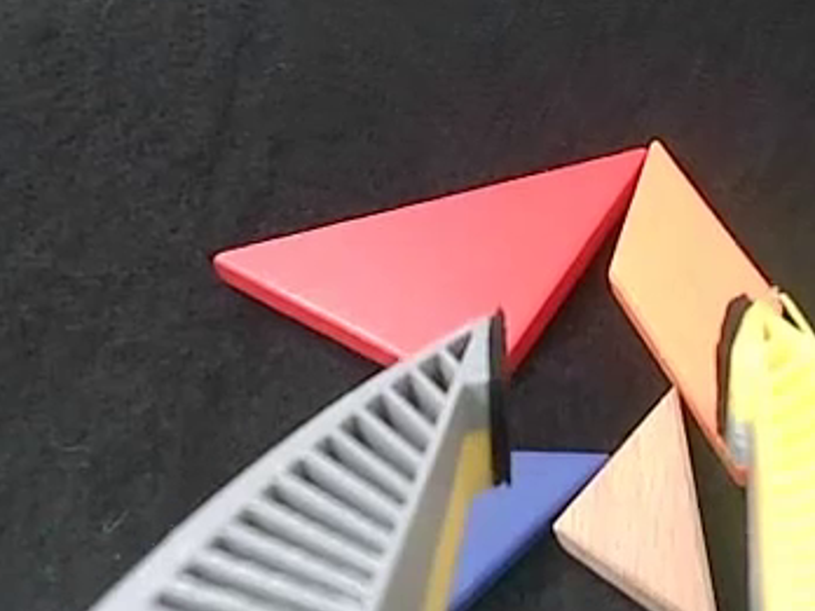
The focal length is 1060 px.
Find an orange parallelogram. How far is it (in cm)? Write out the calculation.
Position in the image: (685, 263)
Edge pixels: (647, 345), (760, 273)
Apparent span = √((760 - 647)² + (345 - 273)²) = 134 px
Real span ≈ 2.6 cm
Distance = focal length · real span / apparent span = 1060 · 2.6 / 134 = 20.6 cm
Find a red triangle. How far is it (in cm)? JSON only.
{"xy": [434, 263], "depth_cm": 20.9}
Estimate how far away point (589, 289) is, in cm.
21.1
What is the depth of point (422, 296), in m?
0.205
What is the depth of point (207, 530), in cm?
9.0
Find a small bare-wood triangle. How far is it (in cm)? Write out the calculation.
Position in the image: (649, 525)
Edge pixels: (562, 549), (700, 524)
Apparent span = √((700 - 562)² + (549 - 524)²) = 140 px
Real span ≈ 2.4 cm
Distance = focal length · real span / apparent span = 1060 · 2.4 / 140 = 18.2 cm
